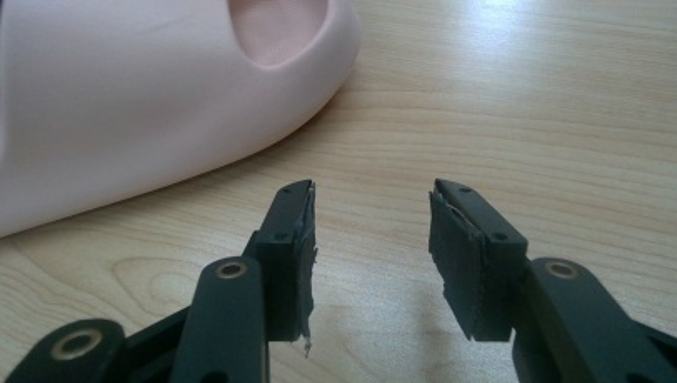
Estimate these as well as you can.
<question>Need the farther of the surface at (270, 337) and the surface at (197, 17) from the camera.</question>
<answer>the surface at (197, 17)</answer>
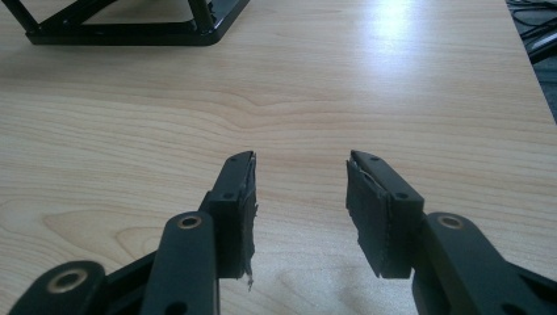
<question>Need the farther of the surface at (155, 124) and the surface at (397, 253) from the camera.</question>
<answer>the surface at (155, 124)</answer>
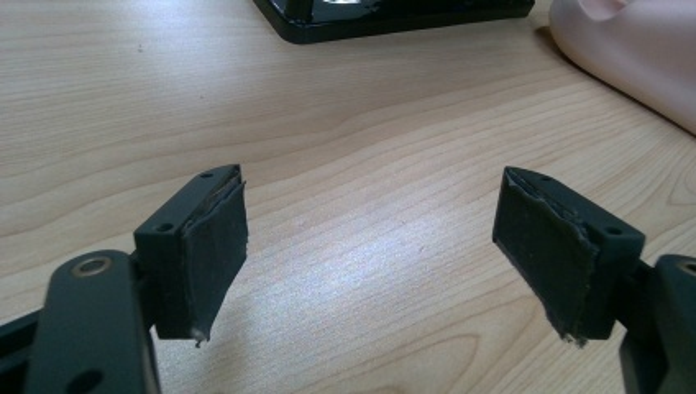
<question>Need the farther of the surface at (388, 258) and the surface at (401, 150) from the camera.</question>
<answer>the surface at (401, 150)</answer>
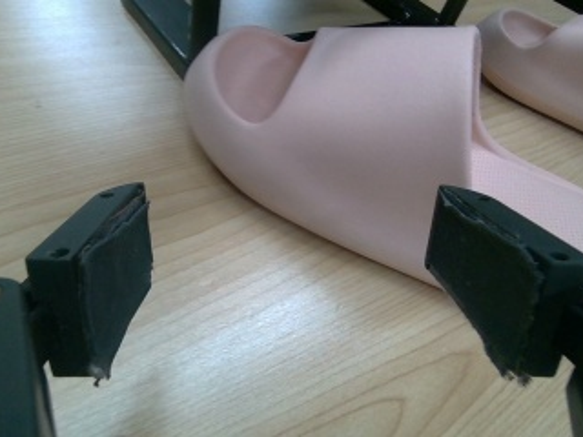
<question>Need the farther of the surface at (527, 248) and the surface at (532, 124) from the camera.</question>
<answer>the surface at (532, 124)</answer>
